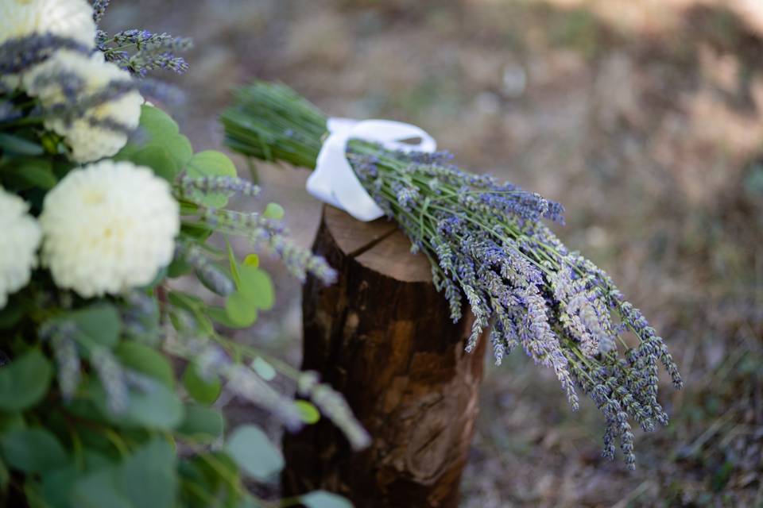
The scene depth at the white pompom flower at <108, 228> is 43.8 cm.
A grasp on the white pompom flower at <108, 228> requires a jaw opening of about 7.6 cm.
